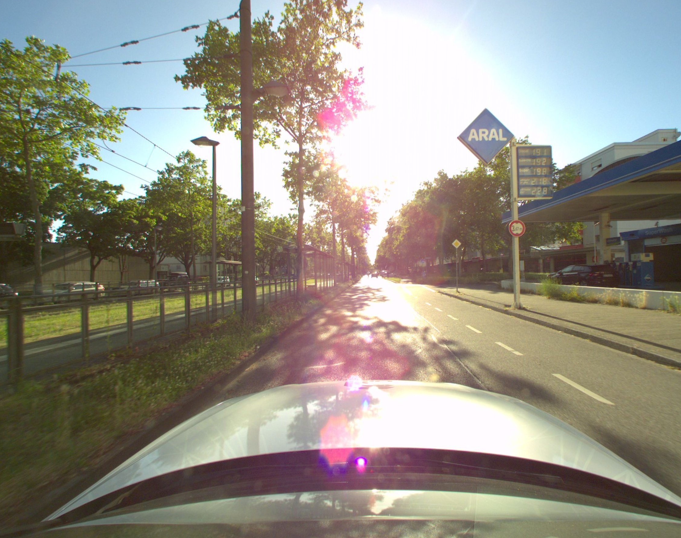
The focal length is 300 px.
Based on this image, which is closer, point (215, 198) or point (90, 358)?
point (90, 358)

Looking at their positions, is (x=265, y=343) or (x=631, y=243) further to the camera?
(x=631, y=243)

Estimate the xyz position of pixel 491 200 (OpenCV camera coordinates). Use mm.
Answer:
(17094, -7546, 31876)

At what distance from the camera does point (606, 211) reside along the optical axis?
16523mm

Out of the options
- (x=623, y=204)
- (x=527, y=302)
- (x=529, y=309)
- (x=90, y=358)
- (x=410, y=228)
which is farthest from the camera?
(x=410, y=228)

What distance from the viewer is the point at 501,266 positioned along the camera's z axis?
228 ft

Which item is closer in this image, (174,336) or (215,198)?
(174,336)

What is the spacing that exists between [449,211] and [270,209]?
23787 millimetres

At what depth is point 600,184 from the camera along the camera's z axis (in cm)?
1172

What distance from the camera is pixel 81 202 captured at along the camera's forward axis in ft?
106

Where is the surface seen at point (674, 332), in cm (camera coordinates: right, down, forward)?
(691, 129, 555)

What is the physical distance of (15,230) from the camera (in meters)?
31.7

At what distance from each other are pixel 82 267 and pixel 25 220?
30.8ft

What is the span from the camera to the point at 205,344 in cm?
546

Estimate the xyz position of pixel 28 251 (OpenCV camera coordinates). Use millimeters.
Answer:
(-32483, -1816, 33823)

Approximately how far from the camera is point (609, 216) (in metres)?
18.9

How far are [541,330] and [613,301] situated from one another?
516 cm

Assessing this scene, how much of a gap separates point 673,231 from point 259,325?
2760 centimetres

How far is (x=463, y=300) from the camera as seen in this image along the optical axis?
14330mm

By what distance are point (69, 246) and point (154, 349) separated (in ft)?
138

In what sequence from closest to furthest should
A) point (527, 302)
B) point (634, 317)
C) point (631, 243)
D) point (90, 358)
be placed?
point (90, 358) → point (634, 317) → point (527, 302) → point (631, 243)

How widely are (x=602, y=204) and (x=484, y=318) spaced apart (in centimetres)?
1248

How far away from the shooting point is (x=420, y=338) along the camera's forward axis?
262 inches
